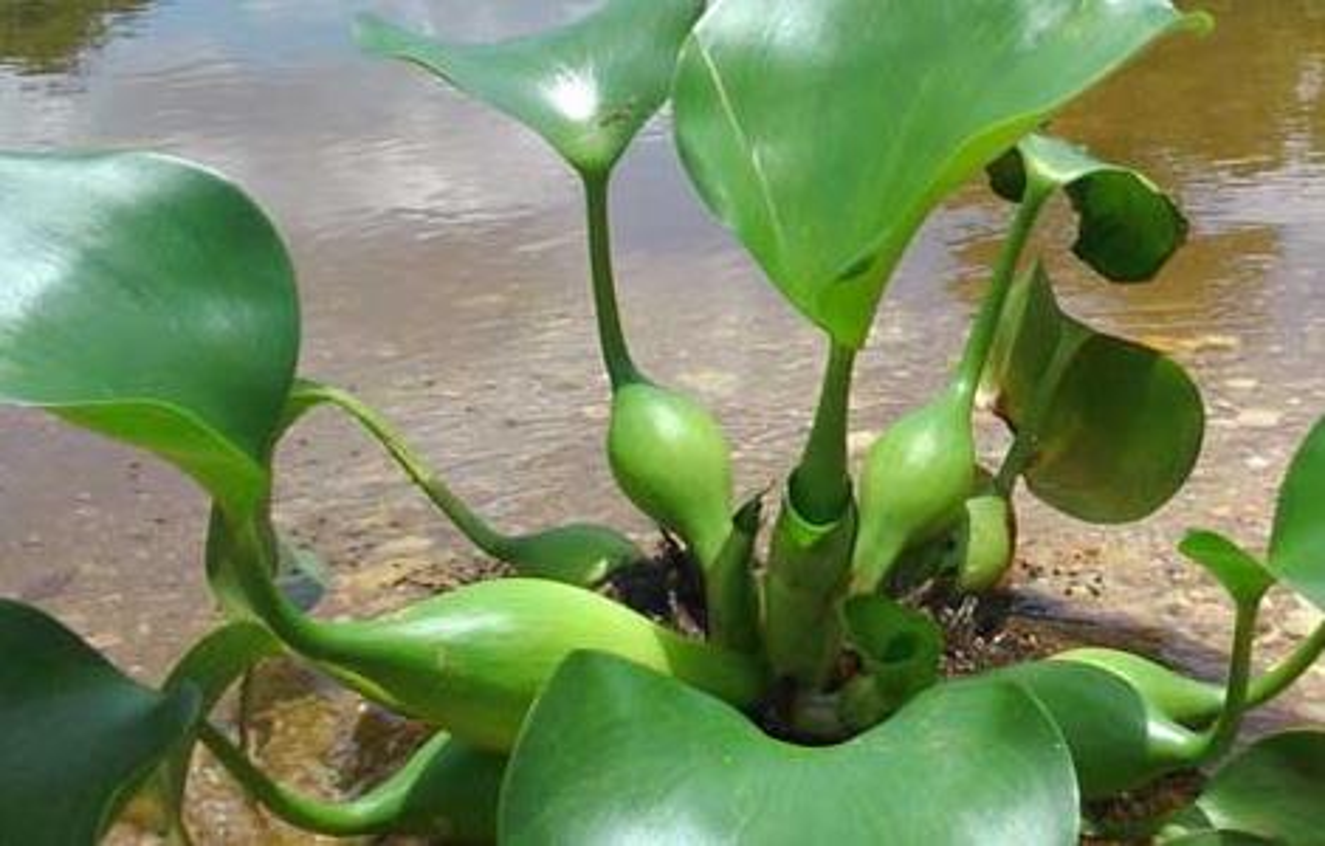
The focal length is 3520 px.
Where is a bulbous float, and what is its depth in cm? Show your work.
Pixel: (508, 652)
Edge pixels: (294, 647), (745, 658)
Span in the image = √((745 − 294)² + (658 − 647)²) = 451 px
Real span ≈ 8.9 cm
Depth = focal length × real span ÷ span in the image = 3520 × 8.9 ÷ 451 = 69.5 cm
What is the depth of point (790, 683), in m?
0.738
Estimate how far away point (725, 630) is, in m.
0.744
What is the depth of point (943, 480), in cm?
75.1
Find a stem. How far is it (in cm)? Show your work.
Pixel: (999, 289)
Edge pixels: (962, 399), (1038, 181)
Span in the image = √((1038 − 962)² + (399 − 181)²) = 231 px
Real span ≈ 5.1 cm
Depth = focal length × real span ÷ span in the image = 3520 × 5.1 ÷ 231 = 77.7 cm
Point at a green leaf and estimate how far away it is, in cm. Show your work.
Pixel: (1092, 410)
Edge pixels: (1007, 311), (1165, 500)
Span in the image = √((1165 − 1007)² + (500 − 311)²) = 246 px
Real span ≈ 5.7 cm
Depth = focal length × real span ÷ span in the image = 3520 × 5.7 ÷ 246 = 81.6 cm
